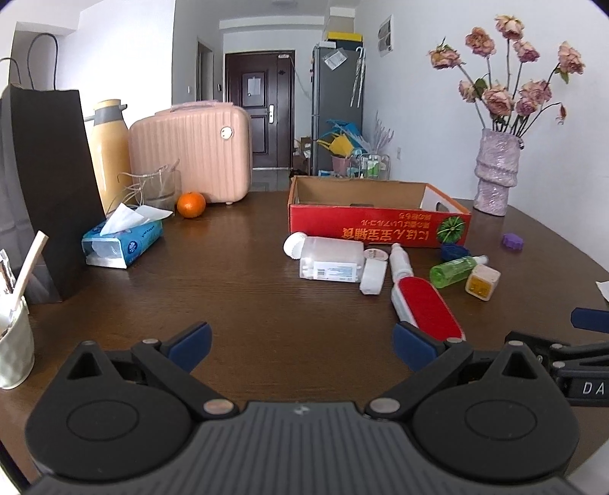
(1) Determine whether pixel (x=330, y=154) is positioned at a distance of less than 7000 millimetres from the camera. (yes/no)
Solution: Yes
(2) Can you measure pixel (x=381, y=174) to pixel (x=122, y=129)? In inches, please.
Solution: Roughly 74.6 inches
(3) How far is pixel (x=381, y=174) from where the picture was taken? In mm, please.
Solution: Roughly 2104 millimetres
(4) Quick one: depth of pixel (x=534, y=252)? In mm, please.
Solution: Roughly 474 millimetres
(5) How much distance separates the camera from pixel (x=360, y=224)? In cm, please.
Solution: Roughly 45.5 centimetres
